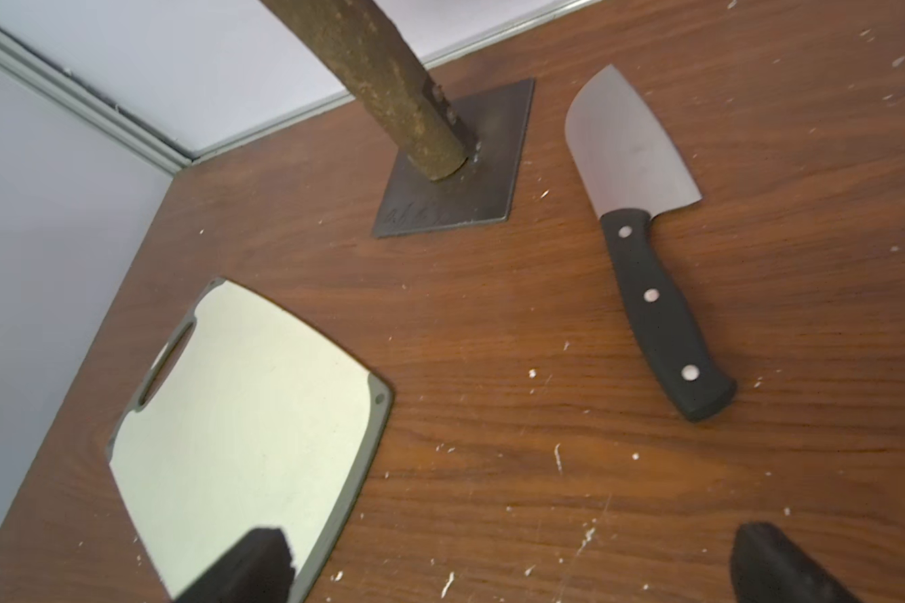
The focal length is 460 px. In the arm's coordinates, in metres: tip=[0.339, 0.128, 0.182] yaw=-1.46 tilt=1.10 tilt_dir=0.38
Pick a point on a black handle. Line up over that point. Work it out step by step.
Black handle: at (696, 384)
Where the gripper would land: (660, 570)
Offset right in the image ~ 0.035 m
Offset up in the image ~ 0.075 m
Image right, in the arm's axes = (cos(yaw), sin(yaw)) = (cos(-1.46), sin(-1.46)) = (0.111, -0.994)
Image up, in the arm's axes = (-sin(yaw), cos(yaw)) = (0.994, 0.111)
Move = offset right * image right + offset up * image up = 0.035 * (0.111, -0.994) + 0.075 * (0.994, 0.111) = (0.078, -0.026) m
Goal = tip + move = (0.339, 0.128) + (0.078, -0.026) = (0.417, 0.102) m
Length of the move = sqrt(0.078**2 + (-0.026)**2) = 0.082 m
Lined up before moving (within 0.02 m)? 0.082 >= 0.02, so no
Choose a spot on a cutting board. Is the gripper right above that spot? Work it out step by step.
Cutting board: at (248, 443)
Where the gripper would land: (660, 570)
Offset right in the image ~ -0.327 m
Offset up in the image ~ 0.090 m
Image right, in the arm's axes = (cos(yaw), sin(yaw)) = (cos(-1.46), sin(-1.46)) = (0.111, -0.994)
Image up, in the arm's axes = (-sin(yaw), cos(yaw)) = (0.994, 0.111)
Move = offset right * image right + offset up * image up = -0.327 * (0.111, -0.994) + 0.090 * (0.994, 0.111) = (0.053, 0.335) m
Goal = tip + move = (0.339, 0.128) + (0.053, 0.335) = (0.392, 0.463) m
Length of the move = sqrt(0.053**2 + 0.335**2) = 0.339 m
Lined up (within 0.02 m)? 0.339 >= 0.02, so no
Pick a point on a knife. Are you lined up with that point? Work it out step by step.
Knife: at (628, 161)
Where the gripper would land: (660, 570)
Offset right in the image ~ 0.023 m (as if seen from straight overhead; perspective puts the point's pixel left of the landing spot)
Offset up in the image ~ 0.238 m
Image right, in the arm's axes = (cos(yaw), sin(yaw)) = (cos(-1.46), sin(-1.46)) = (0.111, -0.994)
Image up, in the arm's axes = (-sin(yaw), cos(yaw)) = (0.994, 0.111)
Move = offset right * image right + offset up * image up = 0.023 * (0.111, -0.994) + 0.238 * (0.994, 0.111) = (0.239, 0.004) m
Goal = tip + move = (0.339, 0.128) + (0.239, 0.004) = (0.578, 0.132) m
Length of the move = sqrt(0.239**2 + 0.004**2) = 0.239 m
Lined up (within 0.02 m)? 0.239 >= 0.02, so no
